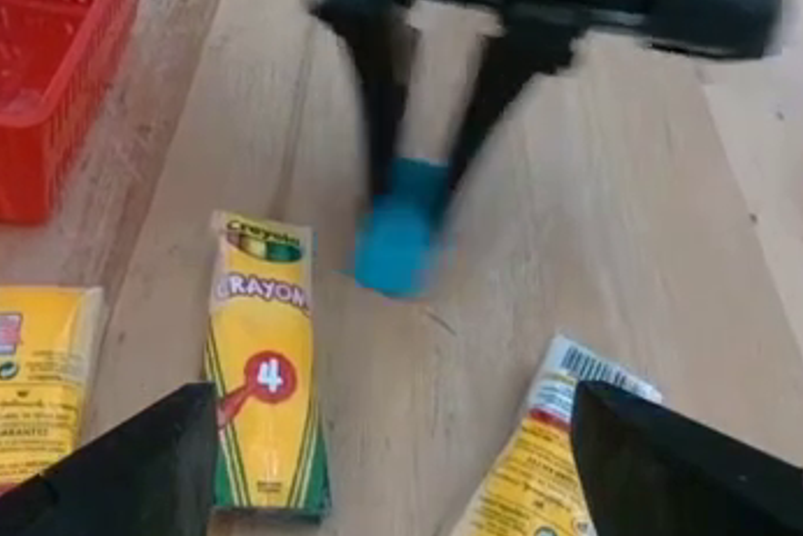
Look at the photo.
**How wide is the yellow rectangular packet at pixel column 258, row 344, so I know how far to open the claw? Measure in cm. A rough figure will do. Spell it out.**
Three centimetres.

